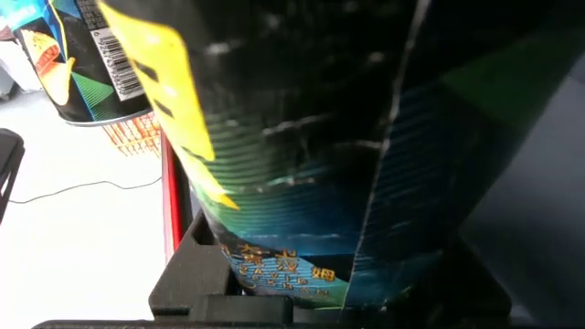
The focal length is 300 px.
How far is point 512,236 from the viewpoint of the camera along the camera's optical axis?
6.67 inches

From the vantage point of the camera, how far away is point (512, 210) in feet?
0.587

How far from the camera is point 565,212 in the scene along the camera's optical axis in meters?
0.174

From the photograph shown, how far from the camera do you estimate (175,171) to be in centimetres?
21.2

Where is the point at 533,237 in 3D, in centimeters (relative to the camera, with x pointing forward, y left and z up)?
(16.8, -12.9, -4.1)

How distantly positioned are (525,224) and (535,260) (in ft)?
0.068

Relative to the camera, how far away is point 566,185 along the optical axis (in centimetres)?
18.4

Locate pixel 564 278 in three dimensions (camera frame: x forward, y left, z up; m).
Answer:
(0.153, -0.132, -0.057)

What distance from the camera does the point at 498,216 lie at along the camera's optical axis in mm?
178

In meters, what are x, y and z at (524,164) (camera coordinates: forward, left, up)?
(0.198, -0.146, -0.002)

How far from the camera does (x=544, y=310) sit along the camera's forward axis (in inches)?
5.74

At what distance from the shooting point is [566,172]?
0.623 ft

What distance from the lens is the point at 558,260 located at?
159mm
